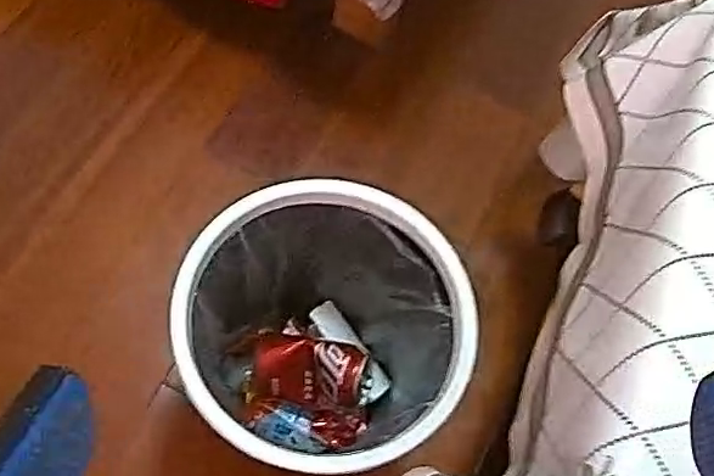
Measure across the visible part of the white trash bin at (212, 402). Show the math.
True size ≈ 24.7 cm
Opposite edges: (171, 287), (474, 365)
Size in the image = √((474 - 171)² + (365 - 287)²) = 313 px
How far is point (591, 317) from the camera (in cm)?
54.3
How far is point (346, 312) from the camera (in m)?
0.760
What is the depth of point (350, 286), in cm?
72.8
